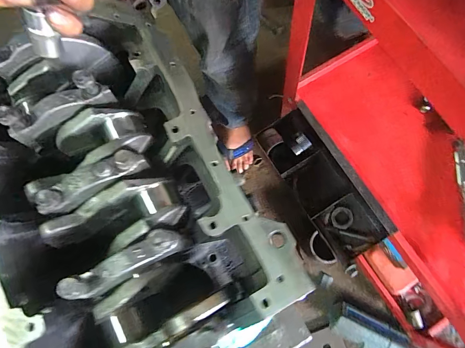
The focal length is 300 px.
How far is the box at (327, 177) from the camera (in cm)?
60.6
